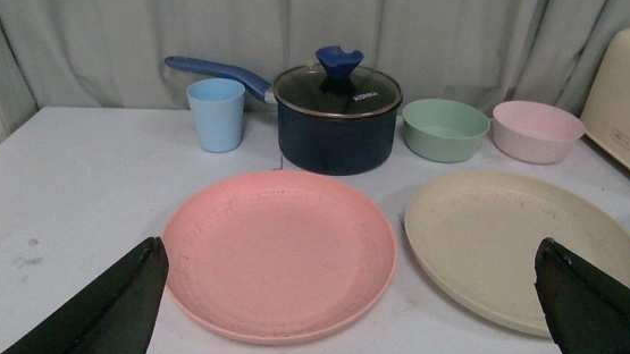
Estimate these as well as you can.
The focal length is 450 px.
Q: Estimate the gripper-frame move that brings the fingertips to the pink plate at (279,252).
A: left 2.9 centimeters; down 25.1 centimeters; forward 26.4 centimeters
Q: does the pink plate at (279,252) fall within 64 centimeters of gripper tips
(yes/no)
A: yes
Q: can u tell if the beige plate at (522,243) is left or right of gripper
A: right
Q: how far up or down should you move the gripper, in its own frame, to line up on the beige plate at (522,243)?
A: down 25.3 centimeters
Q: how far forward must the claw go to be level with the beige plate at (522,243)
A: 27.8 centimeters
